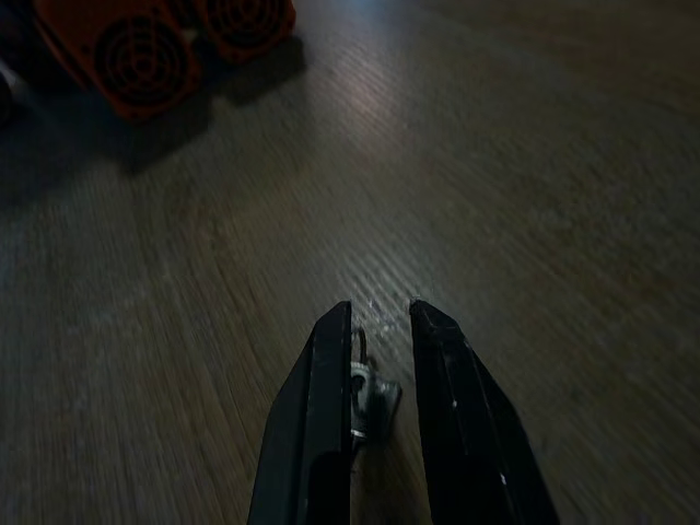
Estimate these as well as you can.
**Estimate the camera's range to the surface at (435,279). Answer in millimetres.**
143 mm

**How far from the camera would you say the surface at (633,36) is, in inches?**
7.4 in

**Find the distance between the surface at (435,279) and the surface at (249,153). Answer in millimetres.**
119 mm

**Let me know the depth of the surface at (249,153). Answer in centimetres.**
21.2 cm

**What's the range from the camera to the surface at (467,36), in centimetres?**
22.1 cm

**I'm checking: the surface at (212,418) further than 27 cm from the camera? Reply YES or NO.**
NO

